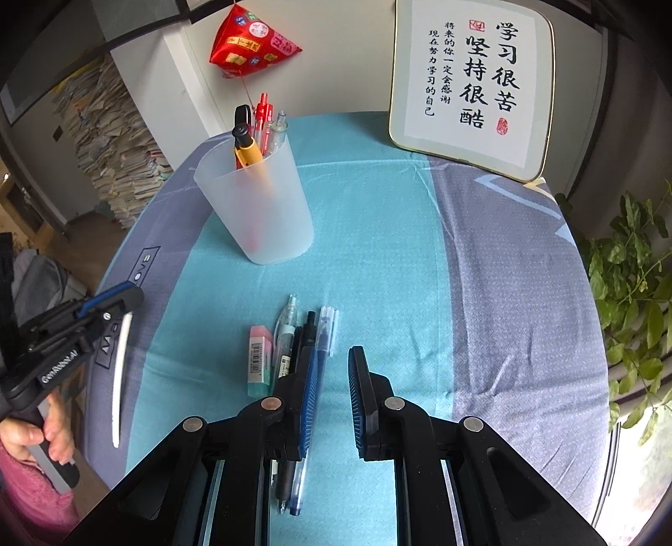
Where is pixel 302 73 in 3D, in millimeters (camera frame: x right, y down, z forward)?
(-76, -513, 463)

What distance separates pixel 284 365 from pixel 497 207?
23.9cm

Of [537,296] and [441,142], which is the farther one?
[441,142]

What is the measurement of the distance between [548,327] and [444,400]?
4.03 inches

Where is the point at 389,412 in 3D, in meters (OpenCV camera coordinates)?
(0.018, 0.040, 0.074)

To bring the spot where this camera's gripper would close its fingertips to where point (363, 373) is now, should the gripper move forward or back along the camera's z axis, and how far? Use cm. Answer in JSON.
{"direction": "back", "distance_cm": 3.4}

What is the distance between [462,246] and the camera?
19.6 cm

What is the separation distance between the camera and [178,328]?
201mm

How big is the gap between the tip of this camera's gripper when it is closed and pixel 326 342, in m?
0.040

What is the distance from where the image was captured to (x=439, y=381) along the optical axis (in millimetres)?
145

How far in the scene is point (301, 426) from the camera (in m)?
0.074

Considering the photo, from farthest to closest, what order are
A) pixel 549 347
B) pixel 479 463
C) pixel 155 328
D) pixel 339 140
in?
pixel 339 140 → pixel 155 328 → pixel 549 347 → pixel 479 463

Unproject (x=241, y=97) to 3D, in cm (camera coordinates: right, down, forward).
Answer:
(-25.2, -51.8, 53.3)

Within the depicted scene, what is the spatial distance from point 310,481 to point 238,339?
0.116m

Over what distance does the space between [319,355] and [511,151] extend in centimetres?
29.0

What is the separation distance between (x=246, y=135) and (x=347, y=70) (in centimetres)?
53.9

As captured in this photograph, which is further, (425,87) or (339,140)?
(339,140)

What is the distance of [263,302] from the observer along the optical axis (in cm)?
20.0

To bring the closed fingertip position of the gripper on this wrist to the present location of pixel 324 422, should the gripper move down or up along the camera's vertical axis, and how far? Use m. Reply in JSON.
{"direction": "down", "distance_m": 0.048}

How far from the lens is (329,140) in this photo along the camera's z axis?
31.9 cm

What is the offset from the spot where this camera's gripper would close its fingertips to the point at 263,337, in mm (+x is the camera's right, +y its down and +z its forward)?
(-48, -3, 34)

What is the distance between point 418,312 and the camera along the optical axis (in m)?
0.174

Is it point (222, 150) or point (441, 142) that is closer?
point (222, 150)

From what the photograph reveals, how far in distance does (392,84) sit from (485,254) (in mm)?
230

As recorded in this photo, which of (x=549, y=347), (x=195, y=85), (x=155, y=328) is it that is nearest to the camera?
(x=549, y=347)

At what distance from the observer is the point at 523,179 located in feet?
0.716

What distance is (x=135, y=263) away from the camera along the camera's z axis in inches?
10.44
